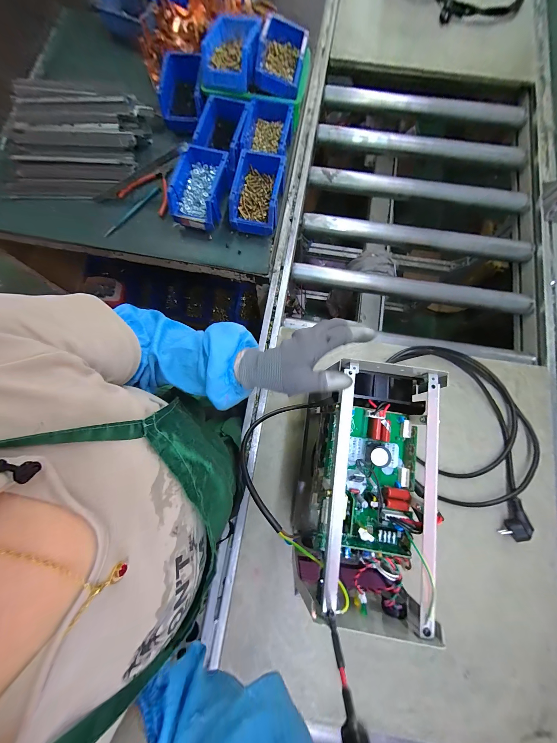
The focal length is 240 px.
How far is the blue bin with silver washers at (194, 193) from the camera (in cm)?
57.1
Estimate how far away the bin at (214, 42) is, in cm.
56.0
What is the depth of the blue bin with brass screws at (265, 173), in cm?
56.5
